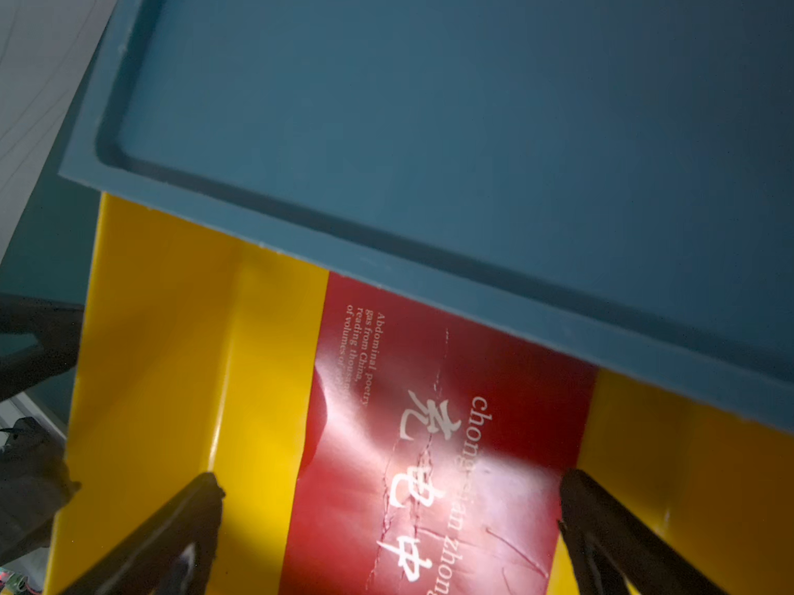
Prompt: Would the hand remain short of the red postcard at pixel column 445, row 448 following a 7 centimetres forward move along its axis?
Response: No.

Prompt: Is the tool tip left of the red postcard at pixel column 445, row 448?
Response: Yes.

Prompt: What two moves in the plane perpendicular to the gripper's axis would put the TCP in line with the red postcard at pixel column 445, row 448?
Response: Right by 2.3 centimetres, then down by 2.1 centimetres.

